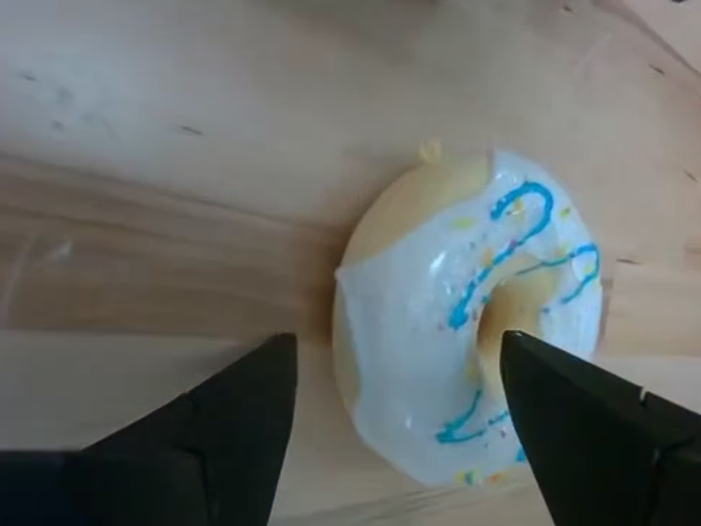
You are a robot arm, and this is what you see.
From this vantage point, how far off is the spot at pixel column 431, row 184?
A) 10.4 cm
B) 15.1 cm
A
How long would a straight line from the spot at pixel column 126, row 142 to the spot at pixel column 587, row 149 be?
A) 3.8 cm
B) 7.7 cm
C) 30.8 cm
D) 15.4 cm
D
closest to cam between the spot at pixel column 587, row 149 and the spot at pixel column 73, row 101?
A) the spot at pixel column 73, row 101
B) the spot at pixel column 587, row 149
A
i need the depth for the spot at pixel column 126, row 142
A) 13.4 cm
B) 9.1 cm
B
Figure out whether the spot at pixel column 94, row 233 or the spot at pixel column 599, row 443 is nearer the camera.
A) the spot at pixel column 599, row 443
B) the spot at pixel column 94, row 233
A
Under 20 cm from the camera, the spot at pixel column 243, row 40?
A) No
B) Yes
B
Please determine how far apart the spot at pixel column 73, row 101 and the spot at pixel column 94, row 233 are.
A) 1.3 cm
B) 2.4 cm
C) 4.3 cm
B
